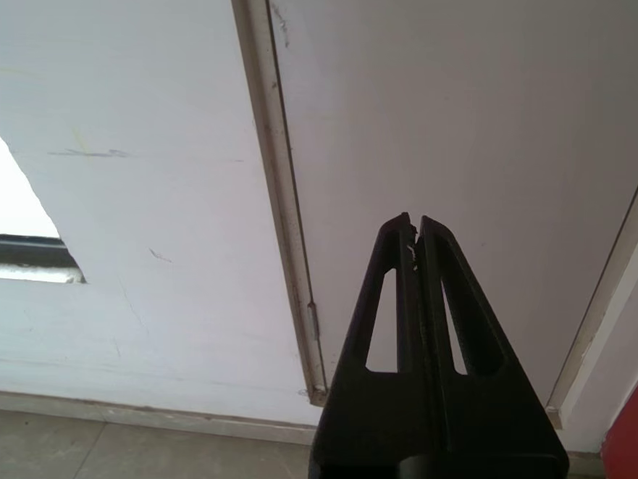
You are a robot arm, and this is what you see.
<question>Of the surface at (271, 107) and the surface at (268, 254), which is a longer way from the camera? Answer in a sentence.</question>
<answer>The surface at (268, 254) is farther.</answer>
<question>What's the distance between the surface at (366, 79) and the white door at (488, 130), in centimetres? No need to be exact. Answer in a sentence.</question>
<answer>I get 18 cm.</answer>
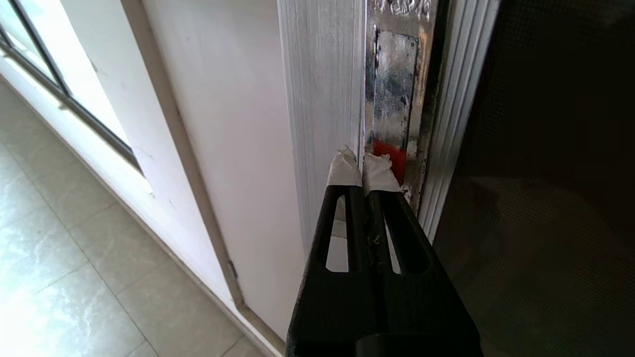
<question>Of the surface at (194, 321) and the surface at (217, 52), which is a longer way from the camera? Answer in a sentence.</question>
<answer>The surface at (194, 321) is farther.</answer>
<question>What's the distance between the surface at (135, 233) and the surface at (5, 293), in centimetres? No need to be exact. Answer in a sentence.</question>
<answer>I get 61 cm.</answer>
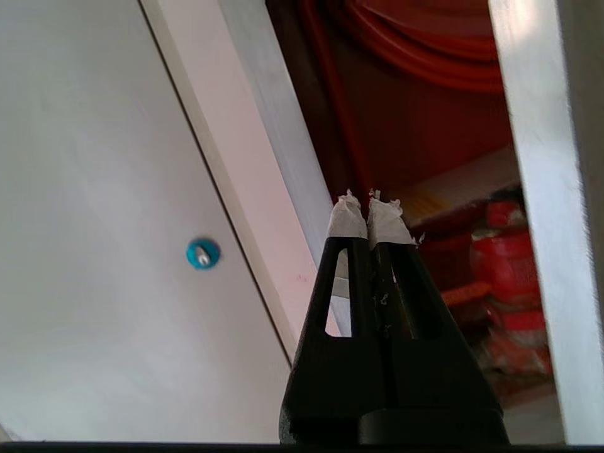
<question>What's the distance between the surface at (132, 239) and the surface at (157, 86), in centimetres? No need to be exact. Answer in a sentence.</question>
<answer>I get 23 cm.</answer>
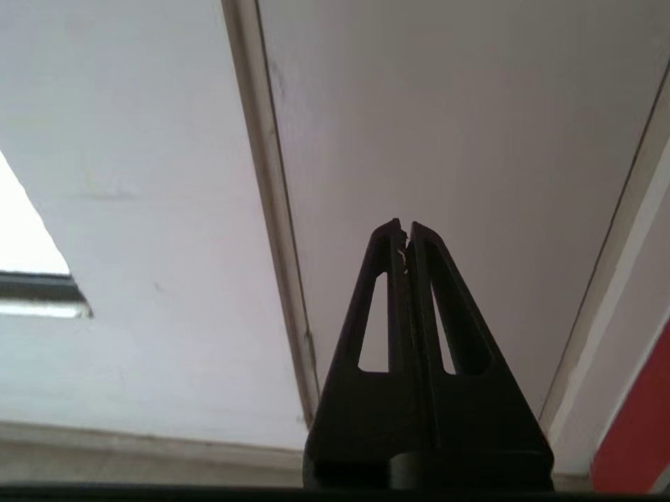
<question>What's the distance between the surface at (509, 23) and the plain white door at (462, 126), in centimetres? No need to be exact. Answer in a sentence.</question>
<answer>I get 14 cm.</answer>
